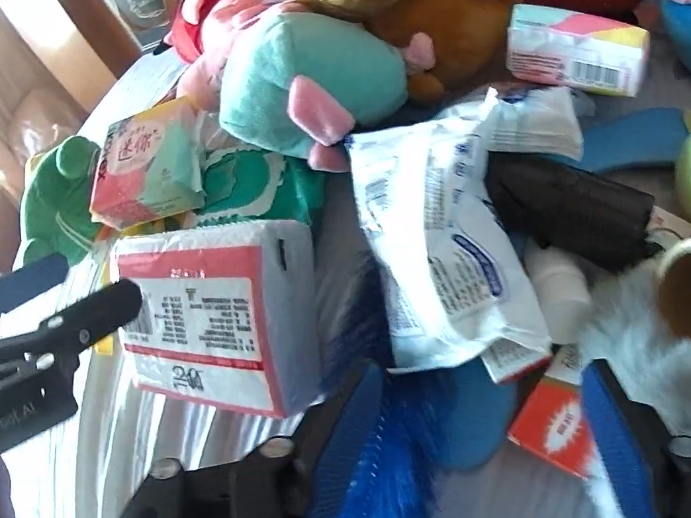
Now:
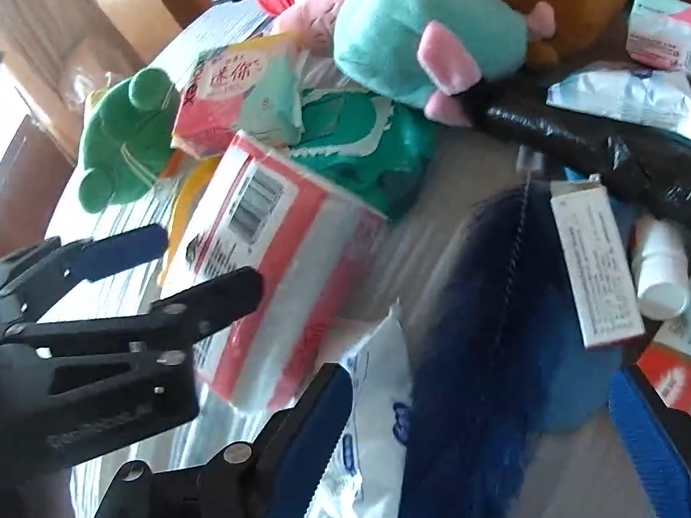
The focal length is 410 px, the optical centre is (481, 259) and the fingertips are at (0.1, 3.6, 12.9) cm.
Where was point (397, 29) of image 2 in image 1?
[267, 88]
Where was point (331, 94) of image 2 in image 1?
[229, 154]
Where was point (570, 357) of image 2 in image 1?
[463, 397]
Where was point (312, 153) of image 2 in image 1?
[216, 216]
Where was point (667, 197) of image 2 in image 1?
[549, 224]
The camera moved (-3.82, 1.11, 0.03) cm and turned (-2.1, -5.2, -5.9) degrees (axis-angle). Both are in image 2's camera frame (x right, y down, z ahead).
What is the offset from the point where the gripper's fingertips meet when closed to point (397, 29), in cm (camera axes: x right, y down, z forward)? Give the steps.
In image 1: (267, 88)
Lens distortion: too large to triangulate
Depth by eye: about 17.0 cm
Right of the camera: about -4.0 cm
Down from the camera: about -11.0 cm
From the fingertips = (right, down, depth) - fingertips = (-4.0, -11.0, 17.0) - (0.1, 3.6, 12.9) = (-4.1, -14.6, 4.1) cm
Would the fingertips close on that exact spot? no
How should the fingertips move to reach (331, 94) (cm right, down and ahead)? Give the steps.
In image 1: (229, 154)
Lens distortion: too large to triangulate
Depth by eye: about 23.9 cm
Right of the camera: about -9.8 cm
Down from the camera: about -10.8 cm
From the fingertips = (right, down, depth) - fingertips = (-9.8, -10.8, 23.9) - (0.1, 3.6, 12.9) = (-9.9, -14.4, 11.0) cm
Would the fingertips close on that exact spot? no
